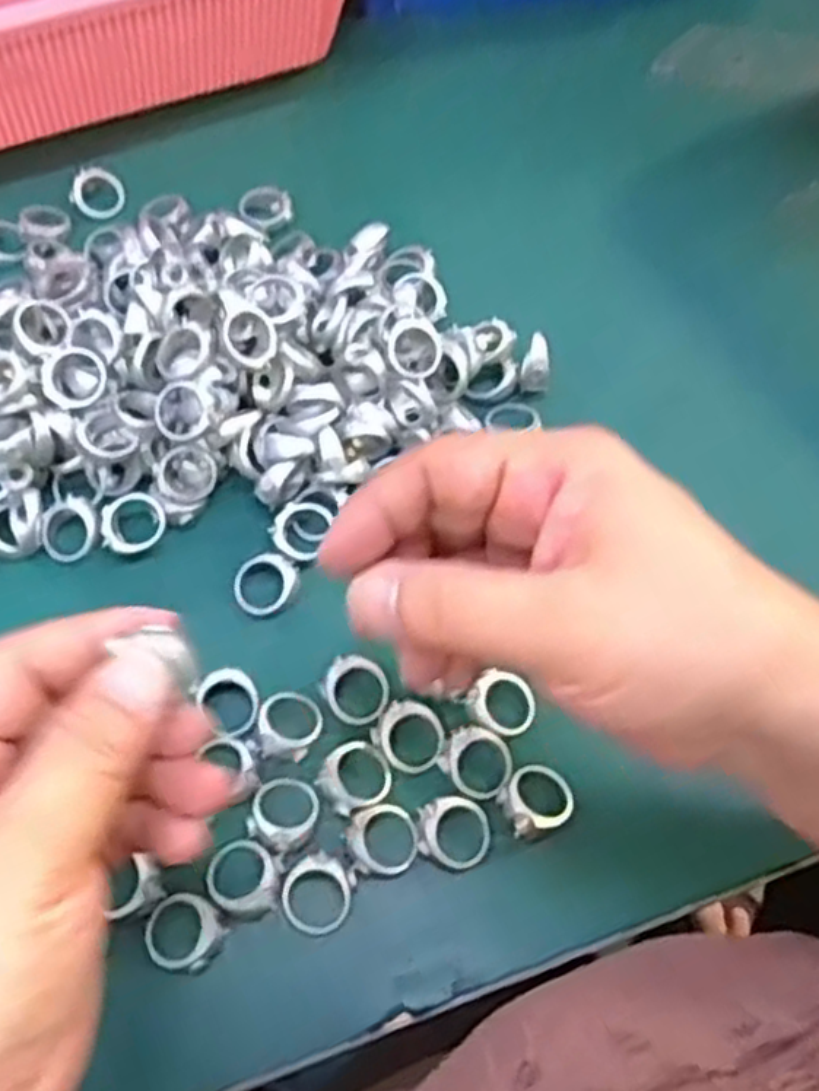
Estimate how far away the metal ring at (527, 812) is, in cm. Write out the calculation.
Edge pixels: (498, 800), (575, 800)
True span ~ 2.4 cm
Span in the image = 575 - 498 = 77 px
Focal length ~ 980 px
Depth = focal length * true span / span in the image = 980 * 2.4 / 77 = 30.5 cm
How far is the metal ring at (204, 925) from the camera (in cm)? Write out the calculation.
Edge pixels: (143, 932), (227, 932)
True span ~ 2.5 cm
Span in the image = 227 - 143 = 84 px
Depth = focal length * true span / span in the image = 980 * 2.5 / 84 = 29.2 cm
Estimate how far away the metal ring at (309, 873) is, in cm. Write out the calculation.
Edge pixels: (315, 853), (315, 937)
True span ~ 2.5 cm
Span in the image = 937 - 853 = 84 px
Depth = focal length * true span / span in the image = 980 * 2.5 / 84 = 29.2 cm
